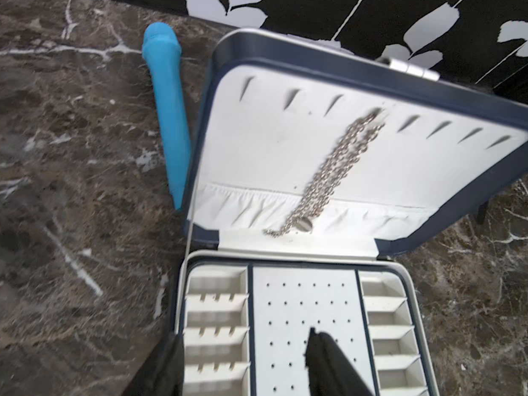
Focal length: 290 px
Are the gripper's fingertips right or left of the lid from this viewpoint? Left.
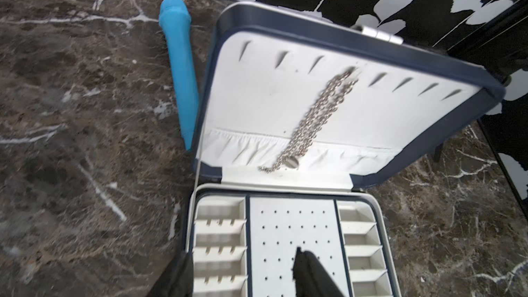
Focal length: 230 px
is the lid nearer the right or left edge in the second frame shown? Right.
